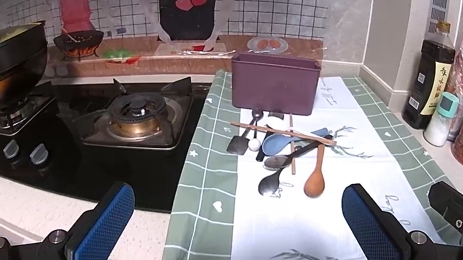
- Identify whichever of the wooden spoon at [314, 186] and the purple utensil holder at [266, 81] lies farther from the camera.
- The purple utensil holder
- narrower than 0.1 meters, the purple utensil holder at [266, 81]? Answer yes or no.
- No
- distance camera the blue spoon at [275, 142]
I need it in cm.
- Approximately 44.2 centimeters
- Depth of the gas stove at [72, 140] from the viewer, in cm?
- Approximately 41.1 centimeters
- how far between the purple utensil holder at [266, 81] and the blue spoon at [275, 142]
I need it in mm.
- Approximately 139 millimeters
